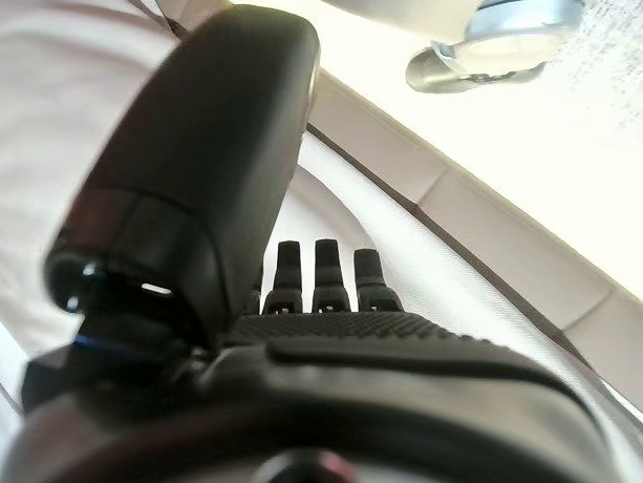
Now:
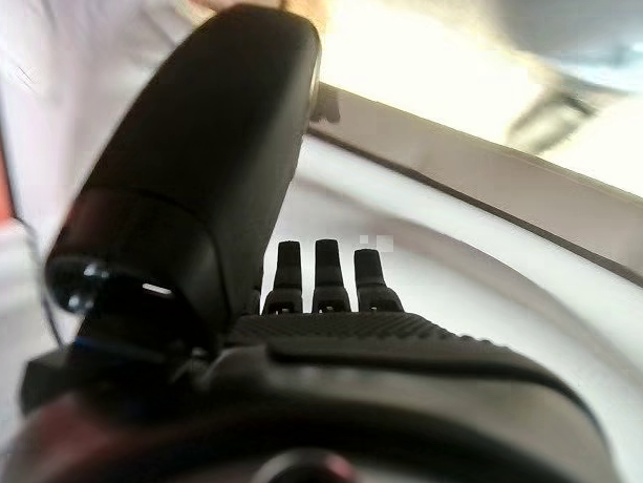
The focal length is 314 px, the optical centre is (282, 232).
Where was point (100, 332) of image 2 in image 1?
on the gripper
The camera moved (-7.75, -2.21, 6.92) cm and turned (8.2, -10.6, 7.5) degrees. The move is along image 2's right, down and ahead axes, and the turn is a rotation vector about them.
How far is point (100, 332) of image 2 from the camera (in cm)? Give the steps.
Same point in image 1: it moves with the camera, so can't triangulate
Estimated depth ≈ 5.4 cm
